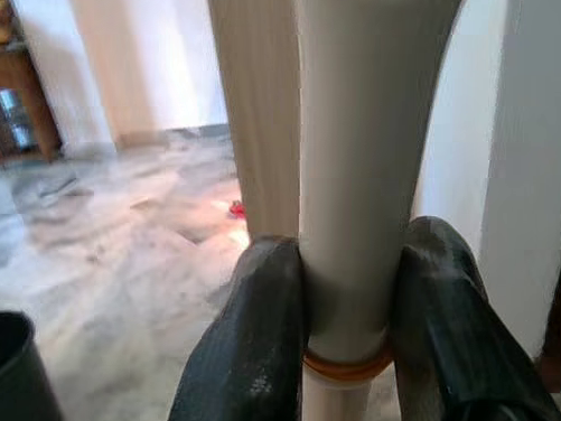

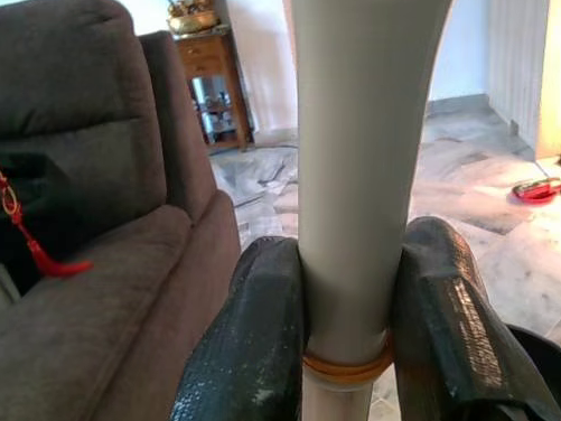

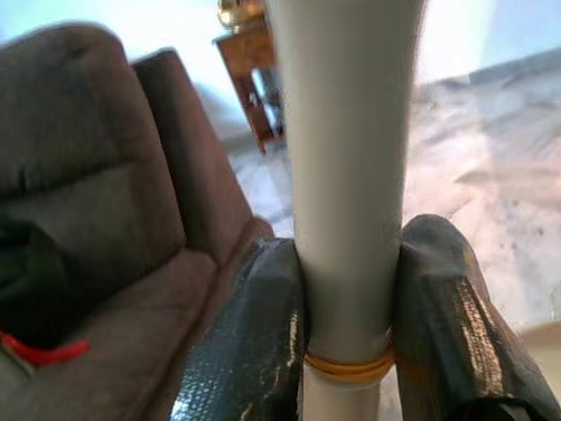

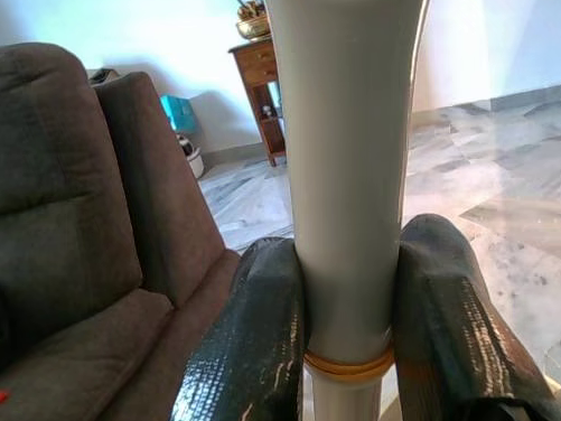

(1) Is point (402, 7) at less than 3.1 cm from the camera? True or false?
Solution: false
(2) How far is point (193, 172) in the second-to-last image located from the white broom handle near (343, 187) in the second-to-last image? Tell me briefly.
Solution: Around 79.0 cm.
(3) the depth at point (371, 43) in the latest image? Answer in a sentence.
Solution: Its depth is about 6.4 cm.
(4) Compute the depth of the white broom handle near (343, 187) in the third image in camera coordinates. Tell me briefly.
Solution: Close to 7.4 cm.
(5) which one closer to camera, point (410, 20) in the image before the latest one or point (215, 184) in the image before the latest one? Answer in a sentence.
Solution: That's point (410, 20) in the image before the latest one.
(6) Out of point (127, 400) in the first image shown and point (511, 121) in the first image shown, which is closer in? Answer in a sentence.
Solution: Point (511, 121) in the first image shown is closest.
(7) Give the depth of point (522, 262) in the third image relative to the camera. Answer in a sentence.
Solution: I'd say 113.9 cm.
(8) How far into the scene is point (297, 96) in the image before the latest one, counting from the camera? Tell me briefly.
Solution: 7.0 cm.
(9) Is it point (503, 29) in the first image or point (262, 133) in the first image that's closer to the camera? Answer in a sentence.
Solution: Point (503, 29) in the first image is closest.
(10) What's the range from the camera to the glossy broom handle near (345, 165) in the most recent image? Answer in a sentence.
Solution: It's roughly 7.3 cm from the lens.
